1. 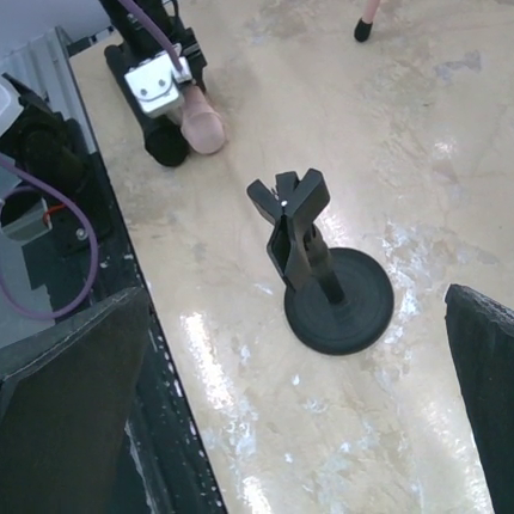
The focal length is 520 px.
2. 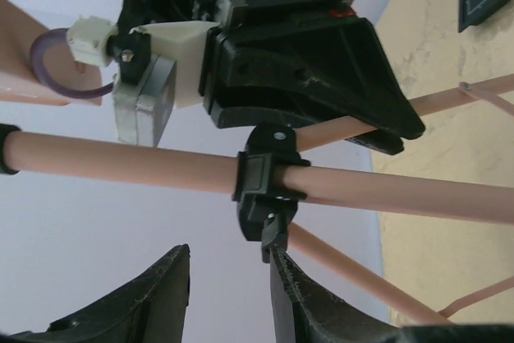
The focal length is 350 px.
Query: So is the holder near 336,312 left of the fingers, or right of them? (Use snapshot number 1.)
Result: To line up with the holder near 336,312, the gripper must shift right.
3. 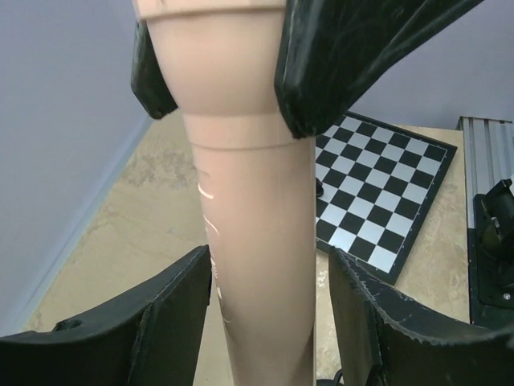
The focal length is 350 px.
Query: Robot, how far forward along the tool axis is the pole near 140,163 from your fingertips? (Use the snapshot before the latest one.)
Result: The approach depth from the fingertips to the pole near 140,163 is about 0.039 meters.
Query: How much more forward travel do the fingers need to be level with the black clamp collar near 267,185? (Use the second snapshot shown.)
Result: The axial distance from the jaws to the black clamp collar near 267,185 is 0.027 meters.
